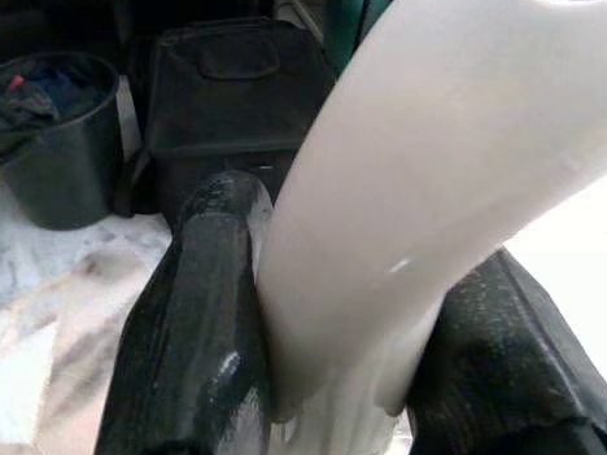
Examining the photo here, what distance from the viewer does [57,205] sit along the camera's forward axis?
3.149ft

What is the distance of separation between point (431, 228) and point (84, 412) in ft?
2.739

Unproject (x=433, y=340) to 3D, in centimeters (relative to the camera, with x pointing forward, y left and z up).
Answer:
(7.2, -1.7, -1.5)

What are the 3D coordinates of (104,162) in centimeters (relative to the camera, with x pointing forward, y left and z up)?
(93.6, 37.0, 12.1)

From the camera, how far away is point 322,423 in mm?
76

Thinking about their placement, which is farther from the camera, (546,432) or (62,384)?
(62,384)

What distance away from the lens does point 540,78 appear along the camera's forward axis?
0.258 ft

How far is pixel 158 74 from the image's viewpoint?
3.296ft

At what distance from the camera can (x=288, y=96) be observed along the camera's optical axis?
0.952 metres

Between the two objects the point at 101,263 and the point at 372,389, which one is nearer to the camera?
the point at 372,389

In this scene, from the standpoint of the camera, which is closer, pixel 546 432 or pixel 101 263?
pixel 546 432

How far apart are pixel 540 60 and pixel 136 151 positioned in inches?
40.08

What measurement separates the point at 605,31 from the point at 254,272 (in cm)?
5.8

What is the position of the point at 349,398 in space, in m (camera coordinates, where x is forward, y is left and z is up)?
(0.072, -0.006, -0.023)

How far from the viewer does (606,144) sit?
77mm

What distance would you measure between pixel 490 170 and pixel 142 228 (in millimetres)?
1017

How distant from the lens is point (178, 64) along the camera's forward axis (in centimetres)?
104.9

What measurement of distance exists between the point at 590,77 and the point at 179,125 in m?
0.860

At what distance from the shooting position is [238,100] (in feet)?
3.094

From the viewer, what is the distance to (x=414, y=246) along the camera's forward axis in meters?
0.086

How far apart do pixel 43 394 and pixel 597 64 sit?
35.44 inches
